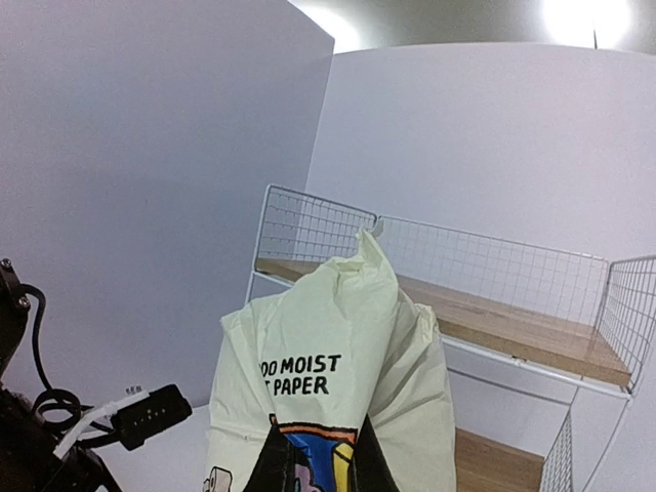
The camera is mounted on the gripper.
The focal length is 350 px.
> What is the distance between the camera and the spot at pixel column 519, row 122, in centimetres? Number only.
58.5
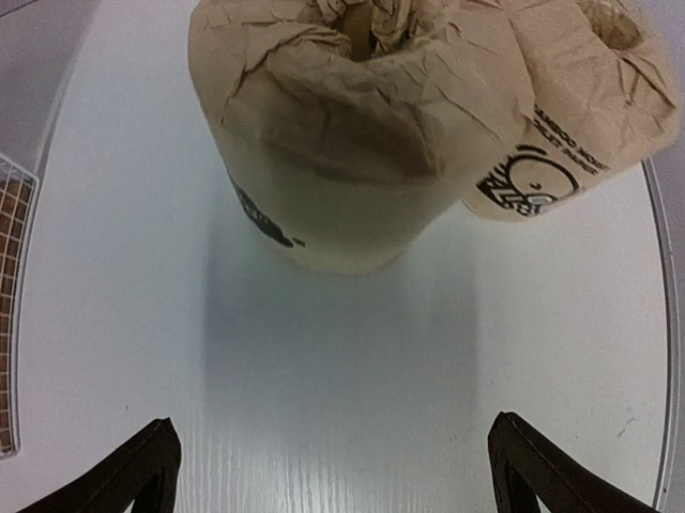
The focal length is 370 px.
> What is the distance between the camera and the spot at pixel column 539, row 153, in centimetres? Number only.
12.9
